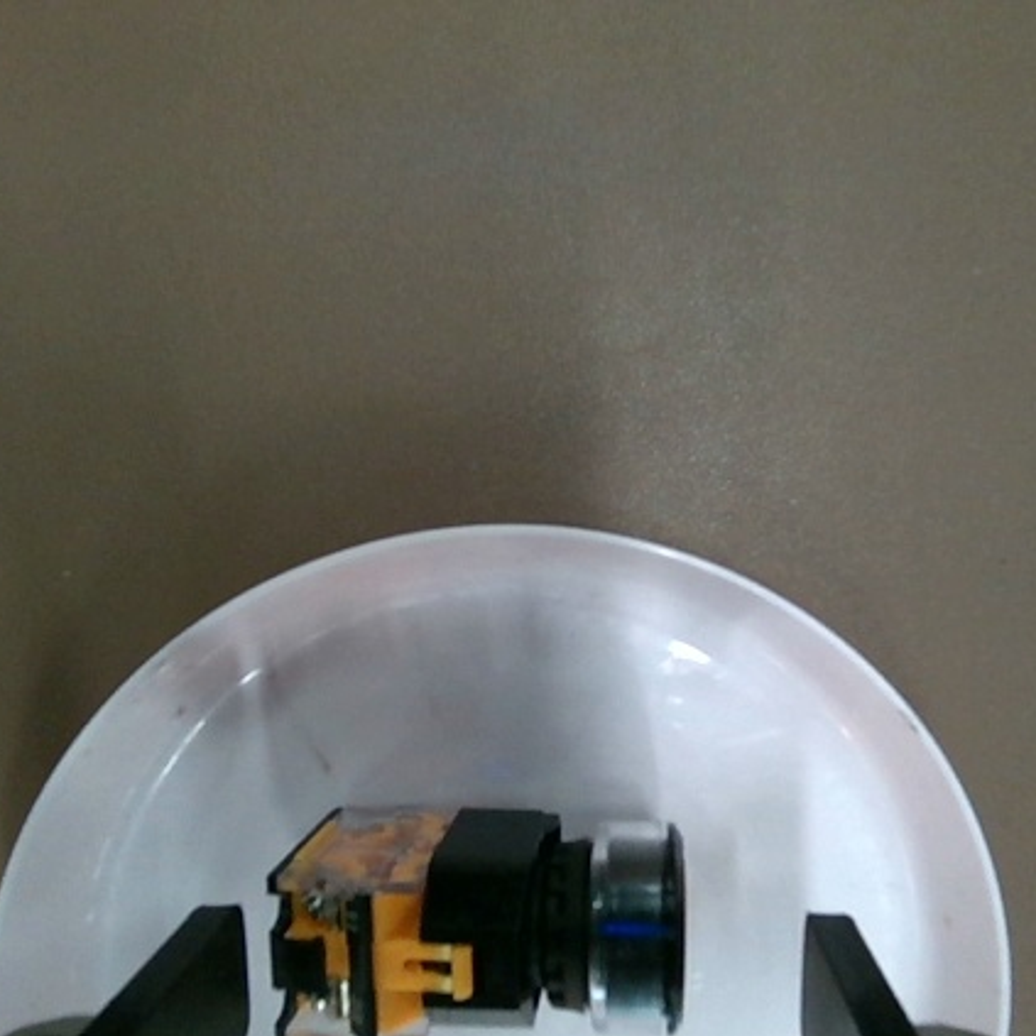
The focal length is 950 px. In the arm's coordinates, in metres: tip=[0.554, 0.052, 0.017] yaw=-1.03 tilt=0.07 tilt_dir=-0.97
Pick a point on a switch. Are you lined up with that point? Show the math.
Switch: at (481, 927)
Going straight down, the gripper lands at: (533, 936)
Gap right in the image ~ -0.008 m
Gap up in the image ~ 0.008 m
Image right, in the arm's axes = (cos(yaw), sin(yaw)) = (cos(-1.03), sin(-1.03)) = (0.515, -0.857)
Image up, in the arm's axes = (-sin(yaw), cos(yaw)) = (0.857, 0.515)
Move = gap right * image right + gap up * image up = -0.008 * (0.515, -0.857) + 0.008 * (0.857, 0.515) = (0.003, 0.011) m
Goal = tip + move = (0.554, 0.052) + (0.003, 0.011) = (0.557, 0.063) m
Distance to move = sqrt(0.003**2 + 0.011**2) = 0.011 m
Lined up (within 0.02 m)? 0.011 < 0.02, so yes
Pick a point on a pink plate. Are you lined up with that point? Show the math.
Pink plate: at (495, 664)
Going straight down, the gripper lands at: (533, 936)
Gap right in the image ~ -0.005 m
Gap up in the image ~ 0.044 m
Image right, in the arm's axes = (cos(yaw), sin(yaw)) = (cos(-1.03), sin(-1.03)) = (0.515, -0.857)
Image up, in the arm's axes = (-sin(yaw), cos(yaw)) = (0.857, 0.515)
Move = gap right * image right + gap up * image up = -0.005 * (0.515, -0.857) + 0.044 * (0.857, 0.515) = (0.035, 0.027) m
Goal = tip + move = (0.554, 0.052) + (0.035, 0.027) = (0.589, 0.079) m
Distance to move = sqrt(0.035**2 + 0.027**2) = 0.044 m
Lined up (within 0.02 m)? 0.044 >= 0.02, so no
